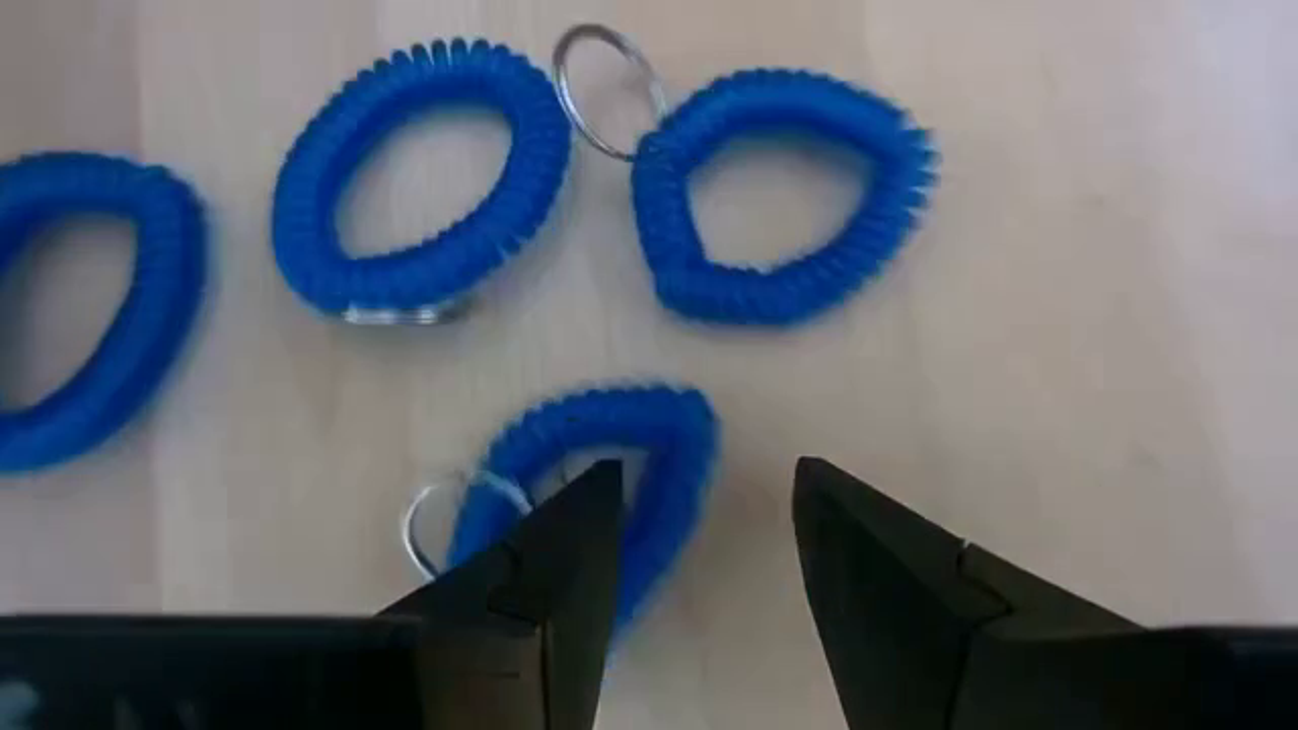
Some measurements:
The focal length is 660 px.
Q1. Verify: width of the blue coil at (479, 74) > 11 cm?
A1. No.

